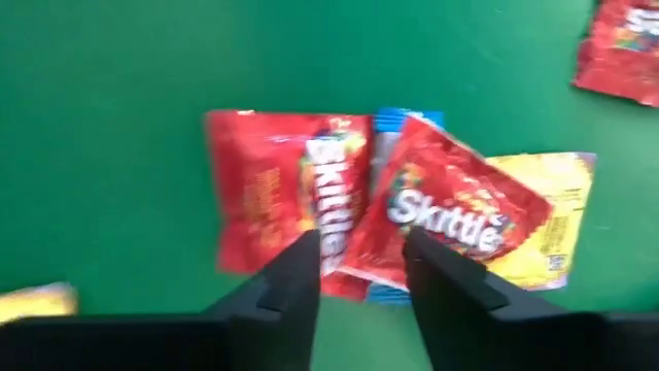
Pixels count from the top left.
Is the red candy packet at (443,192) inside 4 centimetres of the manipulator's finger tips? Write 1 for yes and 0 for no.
0
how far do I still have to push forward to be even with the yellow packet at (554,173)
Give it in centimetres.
I'd say 6.9 centimetres.
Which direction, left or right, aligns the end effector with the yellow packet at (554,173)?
Easy: right.
